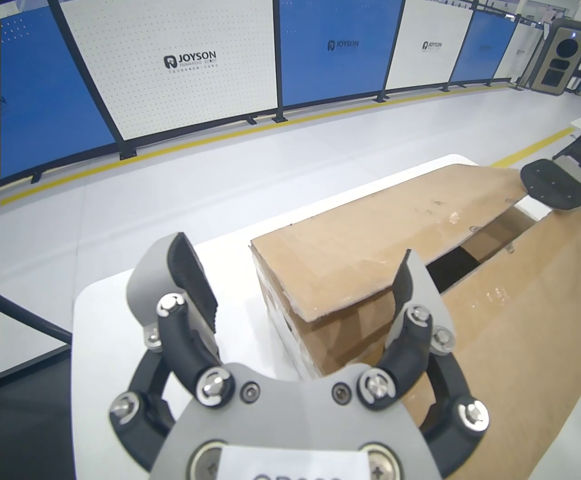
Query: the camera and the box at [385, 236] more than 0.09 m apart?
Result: yes
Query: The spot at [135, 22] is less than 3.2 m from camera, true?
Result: yes
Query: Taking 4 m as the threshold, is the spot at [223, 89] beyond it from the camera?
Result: no
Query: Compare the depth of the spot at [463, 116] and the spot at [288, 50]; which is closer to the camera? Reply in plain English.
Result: Measured from the camera, the closer of the spot at [463, 116] and the spot at [288, 50] is the spot at [288, 50].
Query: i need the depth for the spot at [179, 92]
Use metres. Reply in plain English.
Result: The depth of the spot at [179, 92] is 1.71 m.
